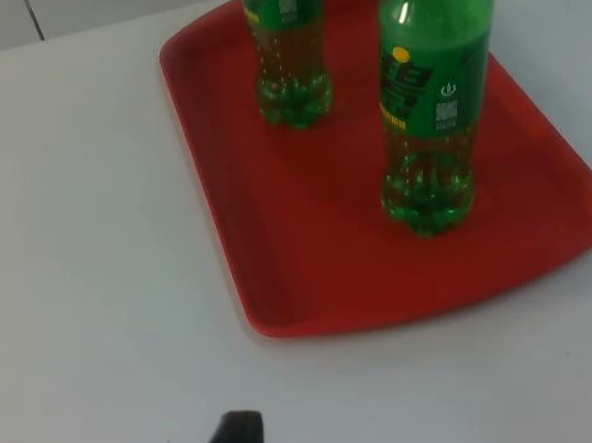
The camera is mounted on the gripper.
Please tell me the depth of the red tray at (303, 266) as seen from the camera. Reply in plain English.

In camera coordinates, the red tray at (303, 266) has a depth of 20.0 in.

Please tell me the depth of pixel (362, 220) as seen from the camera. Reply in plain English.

In camera coordinates, pixel (362, 220) has a depth of 20.9 in.

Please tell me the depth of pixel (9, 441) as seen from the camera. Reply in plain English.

In camera coordinates, pixel (9, 441) has a depth of 17.4 in.

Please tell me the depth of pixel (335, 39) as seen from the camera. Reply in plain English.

In camera coordinates, pixel (335, 39) has a depth of 26.6 in.

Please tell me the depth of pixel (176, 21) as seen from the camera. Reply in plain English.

In camera coordinates, pixel (176, 21) has a depth of 28.5 in.

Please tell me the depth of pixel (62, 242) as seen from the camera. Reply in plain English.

In camera coordinates, pixel (62, 242) has a depth of 21.5 in.

